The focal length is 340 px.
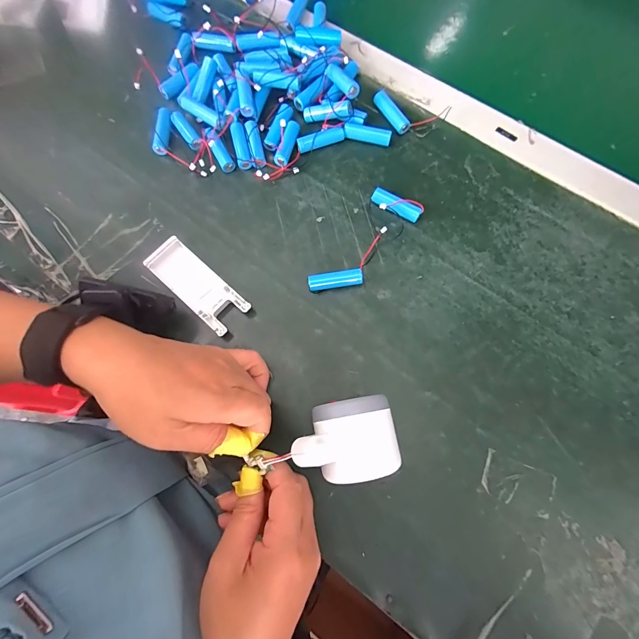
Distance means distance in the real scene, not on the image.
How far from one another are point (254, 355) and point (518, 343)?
0.234m

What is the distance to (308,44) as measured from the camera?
1.230 feet

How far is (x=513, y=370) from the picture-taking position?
0.299m

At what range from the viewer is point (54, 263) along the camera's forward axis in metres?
0.330

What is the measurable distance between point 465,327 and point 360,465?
0.159 meters

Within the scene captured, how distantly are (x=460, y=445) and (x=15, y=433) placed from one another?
0.327 meters

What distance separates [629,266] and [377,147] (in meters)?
0.268

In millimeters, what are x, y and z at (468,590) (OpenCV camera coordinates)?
(113, 205, 258)

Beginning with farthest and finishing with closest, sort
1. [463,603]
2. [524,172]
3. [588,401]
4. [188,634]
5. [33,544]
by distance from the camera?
[524,172] > [588,401] > [463,603] > [188,634] > [33,544]

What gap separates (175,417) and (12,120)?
412 mm

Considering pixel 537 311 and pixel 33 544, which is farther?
pixel 537 311

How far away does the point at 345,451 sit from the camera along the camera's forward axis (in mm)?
233

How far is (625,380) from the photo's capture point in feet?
0.967

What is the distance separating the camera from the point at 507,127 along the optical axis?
1.169 feet

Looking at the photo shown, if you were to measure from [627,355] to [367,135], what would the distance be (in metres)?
0.319

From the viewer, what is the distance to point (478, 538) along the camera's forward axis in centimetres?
26.6

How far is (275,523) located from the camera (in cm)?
21.9

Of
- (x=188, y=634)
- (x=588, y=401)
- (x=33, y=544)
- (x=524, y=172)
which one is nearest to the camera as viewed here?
(x=33, y=544)

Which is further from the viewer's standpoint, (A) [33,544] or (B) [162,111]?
(B) [162,111]

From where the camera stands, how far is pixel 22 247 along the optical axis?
33.9cm

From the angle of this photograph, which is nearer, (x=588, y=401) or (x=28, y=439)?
(x=28, y=439)

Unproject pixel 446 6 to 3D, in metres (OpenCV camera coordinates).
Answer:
(0.244, -0.602, 0.656)

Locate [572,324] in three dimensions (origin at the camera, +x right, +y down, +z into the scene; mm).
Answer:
(229, 4, 309)
